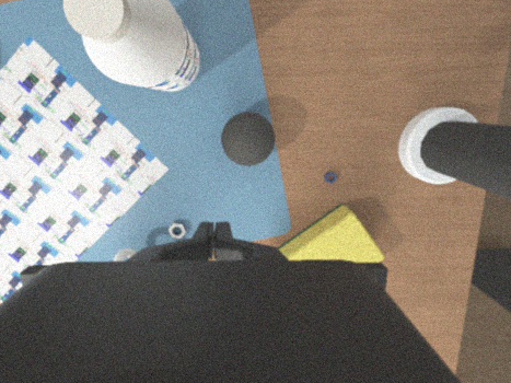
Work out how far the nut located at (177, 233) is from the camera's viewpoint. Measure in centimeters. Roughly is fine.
39 cm
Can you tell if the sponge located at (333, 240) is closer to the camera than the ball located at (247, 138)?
No
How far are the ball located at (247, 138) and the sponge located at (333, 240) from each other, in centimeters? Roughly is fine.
16 cm
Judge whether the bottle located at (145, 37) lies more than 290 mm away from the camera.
No
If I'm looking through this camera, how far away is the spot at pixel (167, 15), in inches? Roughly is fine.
8 in
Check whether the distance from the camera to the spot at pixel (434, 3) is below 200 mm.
No
